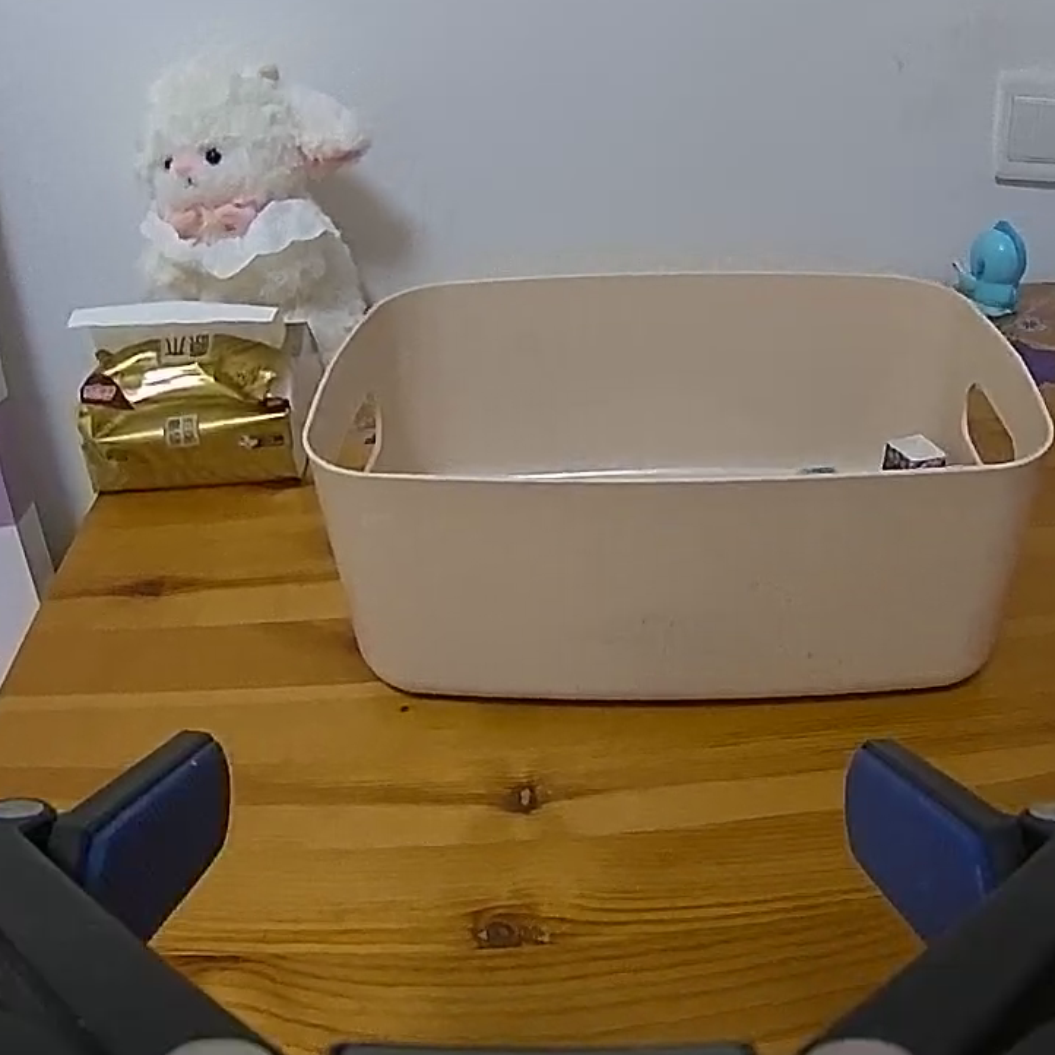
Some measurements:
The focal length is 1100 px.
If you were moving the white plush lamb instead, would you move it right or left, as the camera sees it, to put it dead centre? right
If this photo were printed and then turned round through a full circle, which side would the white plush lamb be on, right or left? left
